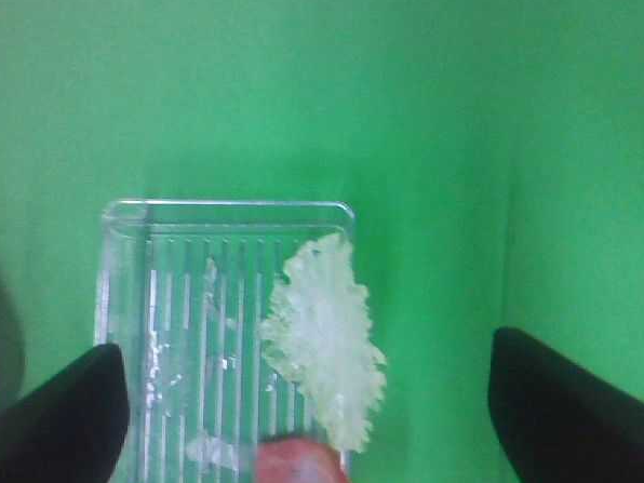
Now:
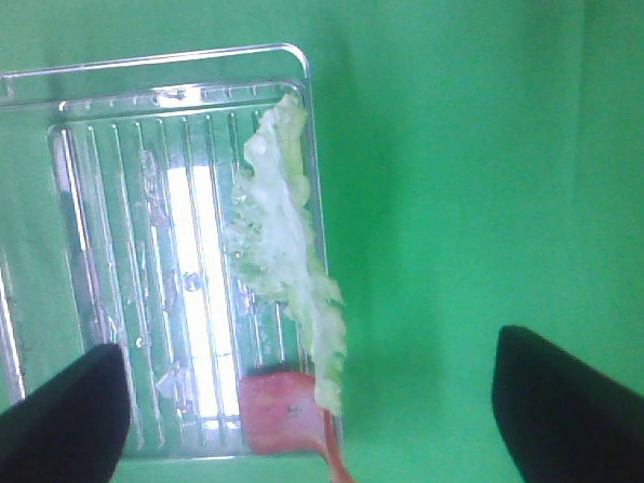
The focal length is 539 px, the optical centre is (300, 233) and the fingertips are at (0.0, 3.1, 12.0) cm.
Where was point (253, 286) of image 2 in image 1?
[277, 367]
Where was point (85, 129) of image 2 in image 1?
[167, 240]
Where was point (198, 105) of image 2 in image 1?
[254, 231]
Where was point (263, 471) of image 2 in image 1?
out of view
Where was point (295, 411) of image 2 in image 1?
[297, 472]
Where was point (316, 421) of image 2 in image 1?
[314, 480]
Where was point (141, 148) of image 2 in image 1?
[206, 258]
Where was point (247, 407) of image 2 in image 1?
[260, 468]
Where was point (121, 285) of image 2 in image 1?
[171, 362]
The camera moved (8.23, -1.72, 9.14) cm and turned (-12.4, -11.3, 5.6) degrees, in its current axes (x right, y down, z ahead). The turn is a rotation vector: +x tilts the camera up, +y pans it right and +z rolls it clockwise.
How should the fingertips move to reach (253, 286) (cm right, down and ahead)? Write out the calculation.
Same point in image 1: (277, 367)
Lens distortion: small
Corrected for the turn = (277, 367) rotated by (12.4, 11.3, -5.6) degrees = (391, 245)
Shift in x = 391 - 253 = 138 px
Pixels from centre = 391 - 300 = 91 px
Depth = (focal length * move right - pixels from centre * move ahead) / shift = (539 * 8.23 - 91 * 9.14) / 138 = (4435.97 - 831.74) / 138 = 3604.23 / 138 = 26.1 cm
Right of the camera = (x - centre x) * depth / focal length = (253 - 300) * 26.1 / 539 = -2.3 cm
Down from the camera = (y - centre y) * depth / focal length = (286 - 233) * 26.1 / 539 = 2.6 cm
From the fingertips = (right, down, depth) - fingertips = (-2.3, 2.6, 26.1) - (0.0, 3.1, 12.0) = (-2.3, -0.5, 14.1) cm
Between the fingers? no
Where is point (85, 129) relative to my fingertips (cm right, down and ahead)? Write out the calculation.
Same point in image 1: (167, 240)
Lens distortion: small
Corrected for the turn = (167, 240) rotated by (12.4, 11.3, -5.6) degrees = (270, 131)
Shift in x = 270 - 85 = 185 px
Pixels from centre = 270 - 300 = -30 px
Depth = (focal length * move right - pixels from centre * move ahead) / shift = (539 * 8.23 - (-30) * 9.14) / 185 = (4435.97 - (-274.2)) / 185 = 4710.17 / 185 = 25.5 cm
Right of the camera = (x - centre x) * depth / focal length = (85 - 300) * 25.5 / 539 = -10.2 cm
Down from the camera = (y - centre y) * depth / focal length = (129 - 233) * 25.5 / 539 = -4.9 cm
From the fingertips = (right, down, depth) - fingertips = (-10.2, -4.9, 25.5) - (0.0, 3.1, 12.0) = (-10.2, -8.0, 13.5) cm
Between the fingers? no
